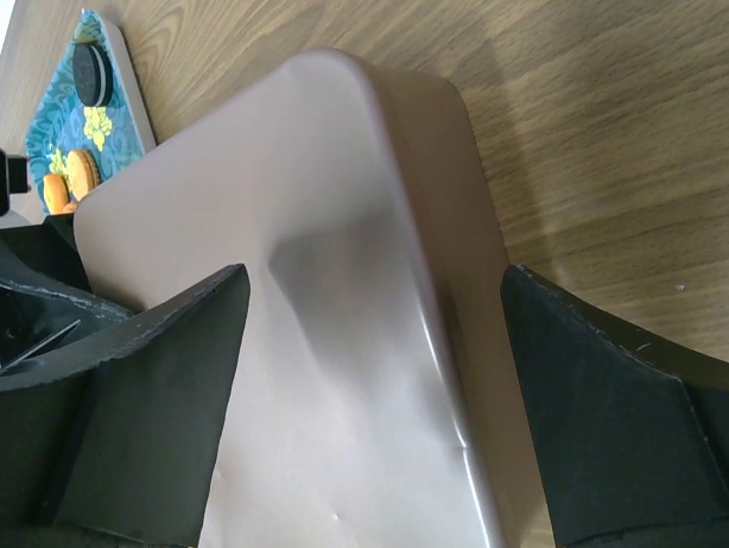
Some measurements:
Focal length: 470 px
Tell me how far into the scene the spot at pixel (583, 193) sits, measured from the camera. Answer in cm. 16.4 centimetres or so.
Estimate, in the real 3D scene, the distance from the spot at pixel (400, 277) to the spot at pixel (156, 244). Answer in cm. The distance is about 12.2 centimetres.
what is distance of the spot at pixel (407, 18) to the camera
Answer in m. The depth is 0.204 metres.
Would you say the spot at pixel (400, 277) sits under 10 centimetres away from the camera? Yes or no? No.
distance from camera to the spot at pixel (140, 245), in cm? Close to 20.9 centimetres.
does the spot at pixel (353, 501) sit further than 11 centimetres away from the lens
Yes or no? Yes.
